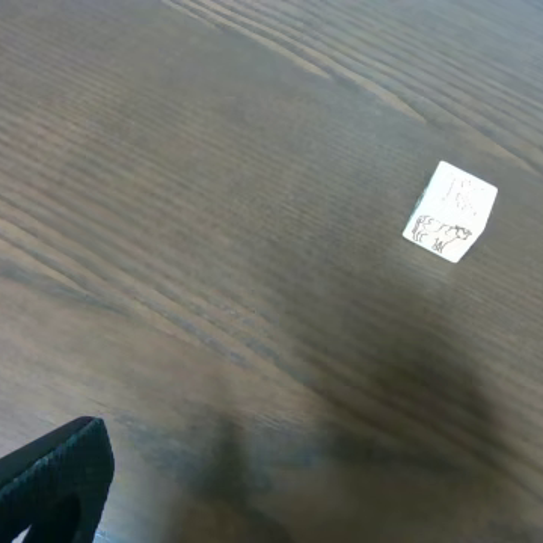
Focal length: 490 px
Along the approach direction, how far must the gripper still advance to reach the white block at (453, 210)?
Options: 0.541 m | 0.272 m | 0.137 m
0.137 m
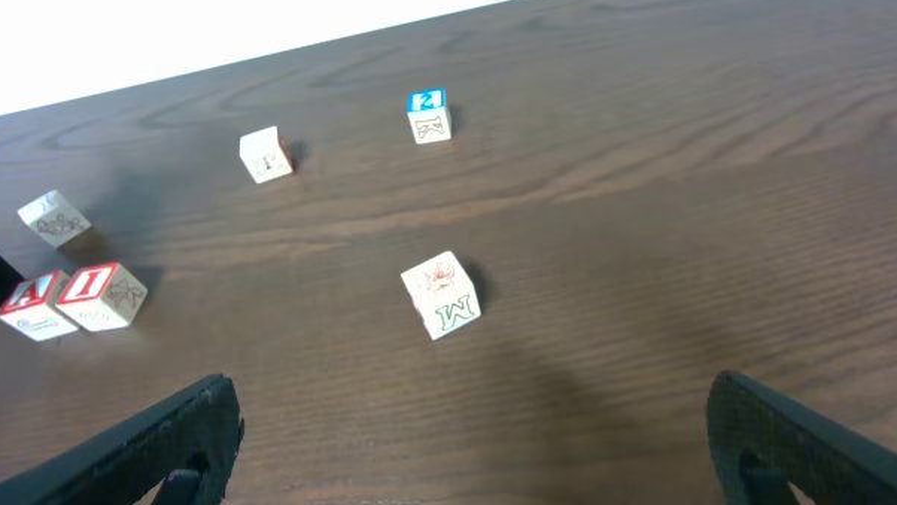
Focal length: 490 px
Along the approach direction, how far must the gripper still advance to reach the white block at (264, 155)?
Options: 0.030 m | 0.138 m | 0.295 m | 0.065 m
0.295 m
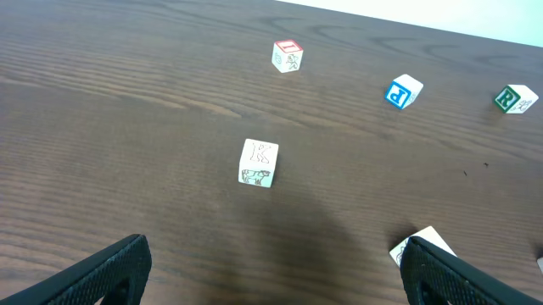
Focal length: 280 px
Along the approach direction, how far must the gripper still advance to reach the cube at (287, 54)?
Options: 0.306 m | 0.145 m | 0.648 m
0.306 m
